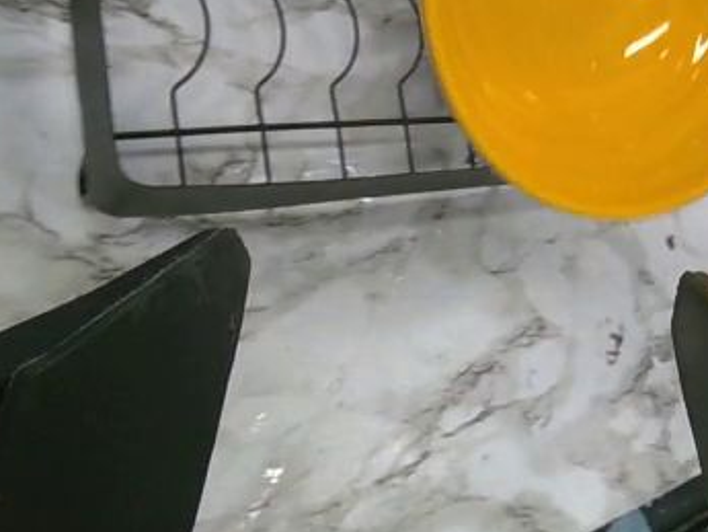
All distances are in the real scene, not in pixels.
Input: Please give distance of the point at 421,290 from the point at 473,407.
Output: 0.065 m
Input: Which one is closer to the lens, the point at 167,528 or the point at 473,407, in this image?
Output: the point at 167,528
Input: Any idea how far the point at 167,528 is from the point at 684,249?
Output: Straight line: 0.435 m.
Input: What's nearer the camera in this picture, the point at 551,7 or the point at 684,249?
Output: The point at 551,7 is nearer.
